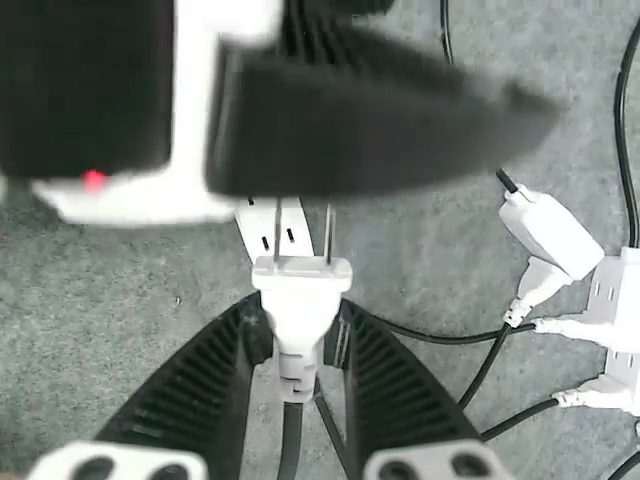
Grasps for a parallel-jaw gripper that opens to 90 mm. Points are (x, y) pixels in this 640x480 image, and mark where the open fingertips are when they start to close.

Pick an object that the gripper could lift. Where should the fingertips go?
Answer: [[486, 301], [526, 325]]

